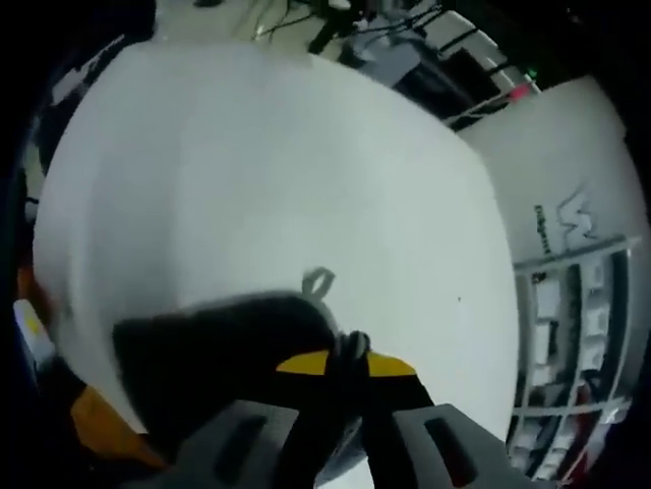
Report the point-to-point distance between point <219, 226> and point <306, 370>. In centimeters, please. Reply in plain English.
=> Close to 13.3 cm.
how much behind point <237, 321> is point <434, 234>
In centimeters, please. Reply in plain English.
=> Approximately 19.0 cm.
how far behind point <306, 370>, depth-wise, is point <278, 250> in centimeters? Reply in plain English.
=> It's 9.4 cm deeper.
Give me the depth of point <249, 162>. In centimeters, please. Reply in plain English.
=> Somewhere near 18.3 cm.
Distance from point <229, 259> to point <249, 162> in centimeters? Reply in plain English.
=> I get 9.6 cm.
